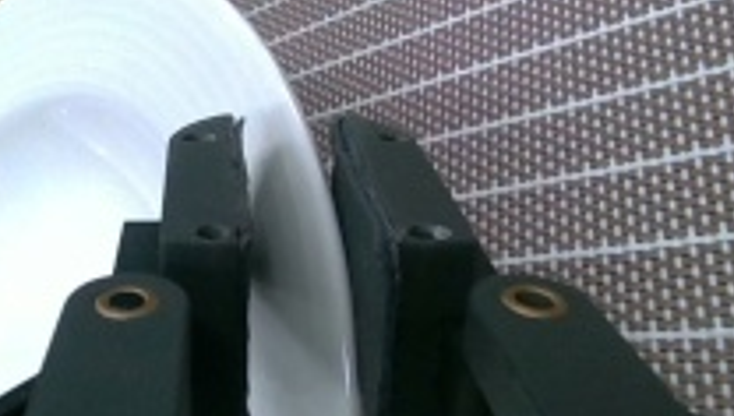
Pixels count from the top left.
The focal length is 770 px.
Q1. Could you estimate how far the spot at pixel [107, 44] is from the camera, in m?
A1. Around 0.160 m

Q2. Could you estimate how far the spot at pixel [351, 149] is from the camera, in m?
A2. Around 0.096 m

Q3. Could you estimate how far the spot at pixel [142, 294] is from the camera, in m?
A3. Around 0.069 m

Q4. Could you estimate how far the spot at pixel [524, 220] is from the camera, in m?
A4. Around 0.131 m

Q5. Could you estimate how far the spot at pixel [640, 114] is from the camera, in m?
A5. Around 0.126 m

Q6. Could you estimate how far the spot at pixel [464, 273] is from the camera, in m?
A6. Around 0.078 m

